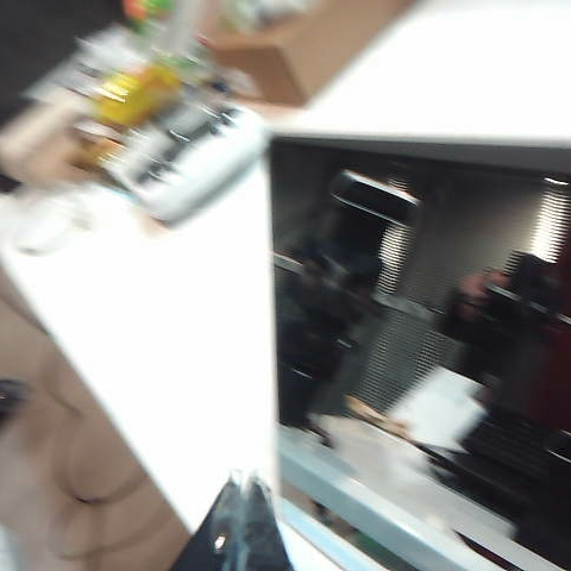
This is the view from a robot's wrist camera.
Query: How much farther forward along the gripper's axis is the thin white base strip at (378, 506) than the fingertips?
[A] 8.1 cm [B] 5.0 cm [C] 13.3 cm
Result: [C]
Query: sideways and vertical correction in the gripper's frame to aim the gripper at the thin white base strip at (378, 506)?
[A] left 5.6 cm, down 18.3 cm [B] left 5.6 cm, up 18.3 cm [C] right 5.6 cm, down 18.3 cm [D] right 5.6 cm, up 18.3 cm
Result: [C]
